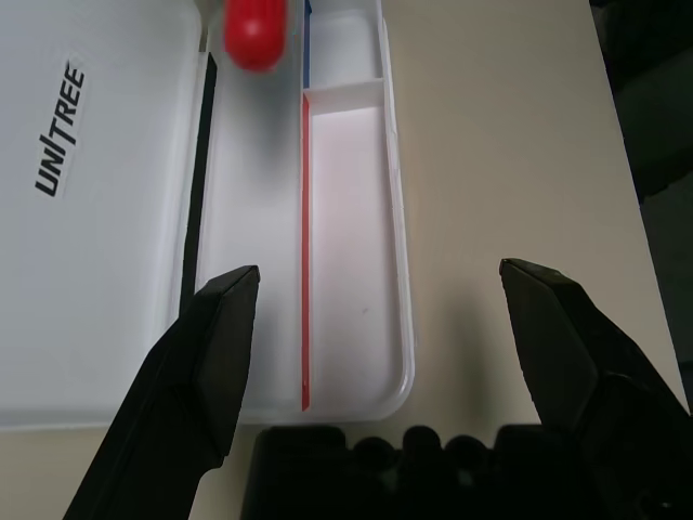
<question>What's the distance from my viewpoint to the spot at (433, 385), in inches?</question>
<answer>Approx. 6.2 inches.</answer>
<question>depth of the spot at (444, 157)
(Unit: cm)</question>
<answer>Approx. 19.1 centimetres.</answer>
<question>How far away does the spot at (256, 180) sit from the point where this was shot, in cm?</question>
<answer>Approx. 18.8 centimetres.</answer>
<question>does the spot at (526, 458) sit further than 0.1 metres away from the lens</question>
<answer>No.</answer>
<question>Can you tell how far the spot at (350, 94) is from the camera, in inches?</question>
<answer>Approx. 7.5 inches.</answer>
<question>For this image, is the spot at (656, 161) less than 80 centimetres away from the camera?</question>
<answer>Yes.</answer>
